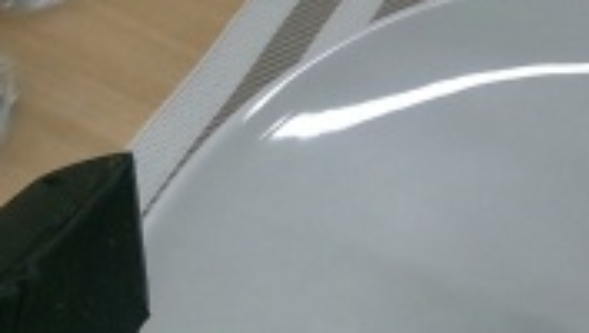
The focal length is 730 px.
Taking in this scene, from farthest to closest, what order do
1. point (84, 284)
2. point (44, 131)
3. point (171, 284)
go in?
point (44, 131) > point (171, 284) > point (84, 284)

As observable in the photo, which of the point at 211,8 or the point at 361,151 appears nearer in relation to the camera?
the point at 361,151

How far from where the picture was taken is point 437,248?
15.0 cm

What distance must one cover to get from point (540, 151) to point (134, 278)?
0.330ft

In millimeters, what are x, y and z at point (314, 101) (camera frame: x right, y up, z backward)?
(5, 15, -165)

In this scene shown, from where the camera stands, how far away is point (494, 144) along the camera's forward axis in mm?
159

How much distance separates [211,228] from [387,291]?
0.039 metres

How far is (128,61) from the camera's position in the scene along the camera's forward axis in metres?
0.205

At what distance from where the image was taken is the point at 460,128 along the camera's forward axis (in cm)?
16.3

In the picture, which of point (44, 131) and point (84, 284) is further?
point (44, 131)

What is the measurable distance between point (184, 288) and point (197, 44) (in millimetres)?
81

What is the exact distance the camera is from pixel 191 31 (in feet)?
0.680

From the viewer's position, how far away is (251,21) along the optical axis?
0.205 metres

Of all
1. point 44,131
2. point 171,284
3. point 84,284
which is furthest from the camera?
point 44,131

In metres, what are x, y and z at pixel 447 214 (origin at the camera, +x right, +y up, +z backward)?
(0.033, -0.010, -0.154)

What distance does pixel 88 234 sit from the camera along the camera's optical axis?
0.080m

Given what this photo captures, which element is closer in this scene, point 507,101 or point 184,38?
point 507,101

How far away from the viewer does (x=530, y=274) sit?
143 mm

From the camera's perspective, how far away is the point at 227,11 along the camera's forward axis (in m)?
0.209

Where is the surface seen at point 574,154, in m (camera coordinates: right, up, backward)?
(0.062, 0.003, -0.154)

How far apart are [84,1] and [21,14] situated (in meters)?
0.019

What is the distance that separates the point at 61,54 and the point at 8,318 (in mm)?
157
